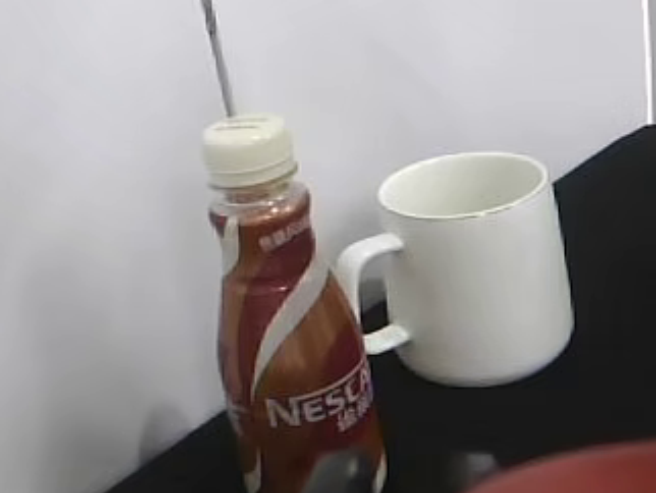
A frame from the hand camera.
Depth reading at the surface at (516, 23)?
A. 133.4 cm
B. 62.2 cm
C. 29.0 cm
Answer: B. 62.2 cm
What's the z-distance of the surface at (29, 139) from the camera?
A. 39.6 cm
B. 12.5 cm
C. 22.2 cm
Answer: A. 39.6 cm
the depth at the surface at (306, 45)?
A. 33.2 cm
B. 73.5 cm
C. 49.4 cm
Answer: C. 49.4 cm
